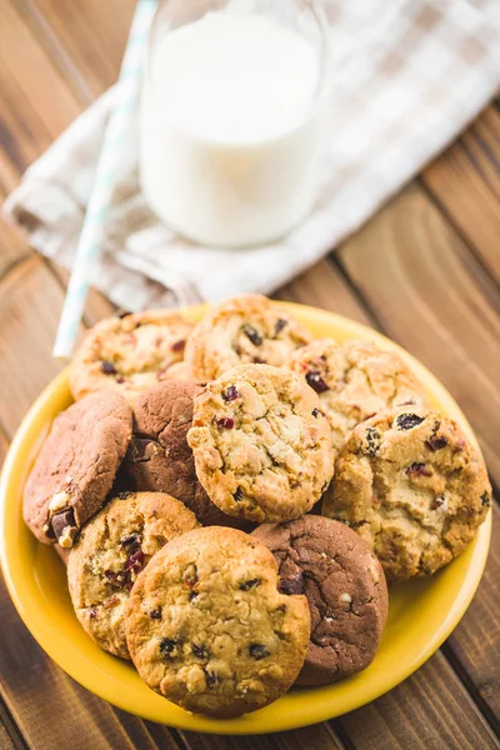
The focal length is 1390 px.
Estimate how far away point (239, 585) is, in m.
0.469
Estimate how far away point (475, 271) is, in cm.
66.5
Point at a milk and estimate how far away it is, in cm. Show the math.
Position in the image: (230, 129)
Endpoints: (225, 244), (235, 14)
Apparent size = sqrt((235 - 225)^2 + (244 - 14)^2) = 230 px
True size: about 10.0 cm
Depth = focal length * true size / apparent size = 1390 * 10.0 / 230 = 60.4 cm
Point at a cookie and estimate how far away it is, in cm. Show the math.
Position in the image: (216, 624)
Endpoints: (171, 541), (261, 706)
Apparent size = sqrt((261 - 171)^2 + (706 - 541)^2) = 188 px
True size: about 6.3 cm
Depth = focal length * true size / apparent size = 1390 * 6.3 / 188 = 46.6 cm
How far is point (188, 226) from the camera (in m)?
0.660
